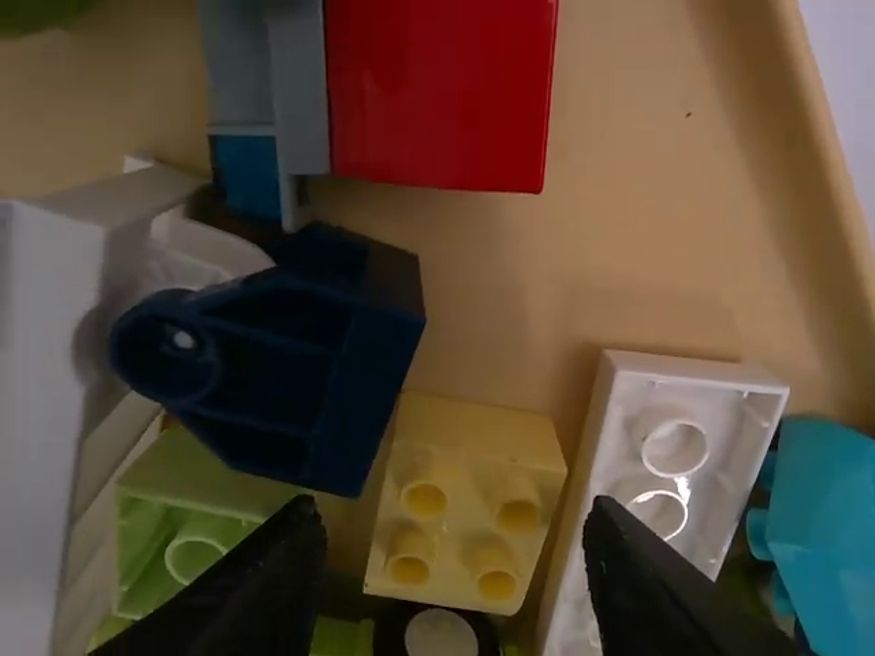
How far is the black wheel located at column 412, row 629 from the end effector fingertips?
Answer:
4.1 centimetres
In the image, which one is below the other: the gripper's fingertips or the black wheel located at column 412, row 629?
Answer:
the black wheel located at column 412, row 629
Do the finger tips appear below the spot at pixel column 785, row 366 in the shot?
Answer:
yes
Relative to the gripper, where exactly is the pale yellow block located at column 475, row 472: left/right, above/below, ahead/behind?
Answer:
right: 0.4 centimetres, up: 0.8 centimetres, forward: 0.5 centimetres
